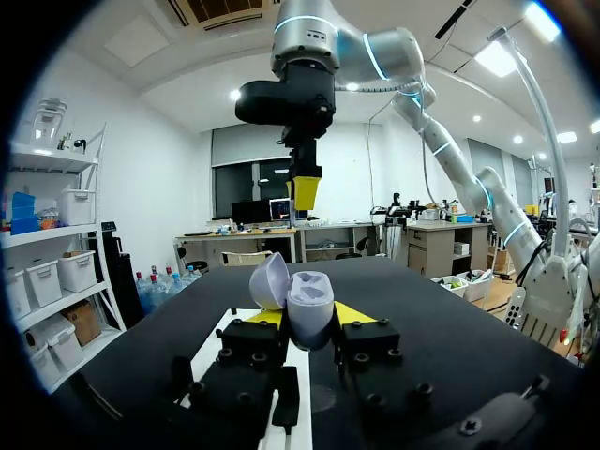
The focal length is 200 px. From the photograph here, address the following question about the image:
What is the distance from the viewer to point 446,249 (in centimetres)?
160.6

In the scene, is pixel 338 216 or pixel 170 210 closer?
pixel 170 210

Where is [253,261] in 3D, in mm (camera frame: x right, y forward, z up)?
(-426, 1463, -246)

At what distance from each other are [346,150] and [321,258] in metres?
1.748

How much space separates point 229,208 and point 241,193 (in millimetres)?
327

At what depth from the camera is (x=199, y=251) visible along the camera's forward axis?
269.3cm

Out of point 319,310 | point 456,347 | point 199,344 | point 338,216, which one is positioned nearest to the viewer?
point 319,310

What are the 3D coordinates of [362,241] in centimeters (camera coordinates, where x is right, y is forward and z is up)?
(55.6, 201.4, -13.0)

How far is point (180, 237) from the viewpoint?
2226mm

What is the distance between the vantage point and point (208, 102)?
6.424ft

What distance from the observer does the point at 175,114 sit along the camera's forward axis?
1.973 metres

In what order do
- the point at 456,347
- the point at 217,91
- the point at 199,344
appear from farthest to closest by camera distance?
1. the point at 217,91
2. the point at 199,344
3. the point at 456,347

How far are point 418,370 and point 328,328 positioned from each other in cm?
17.9

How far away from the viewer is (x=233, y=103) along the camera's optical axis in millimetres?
2137

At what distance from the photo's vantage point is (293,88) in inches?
6.90

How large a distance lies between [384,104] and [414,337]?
3078 mm

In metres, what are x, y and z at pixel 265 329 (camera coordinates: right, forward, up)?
(-0.020, 0.080, -0.046)

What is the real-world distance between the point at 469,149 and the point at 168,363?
476.9 cm

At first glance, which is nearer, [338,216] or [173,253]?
[173,253]

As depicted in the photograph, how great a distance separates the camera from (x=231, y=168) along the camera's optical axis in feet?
10.087

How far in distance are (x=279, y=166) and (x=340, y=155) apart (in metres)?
1.002

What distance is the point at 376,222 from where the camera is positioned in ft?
8.014

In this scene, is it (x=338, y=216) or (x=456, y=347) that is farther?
(x=338, y=216)
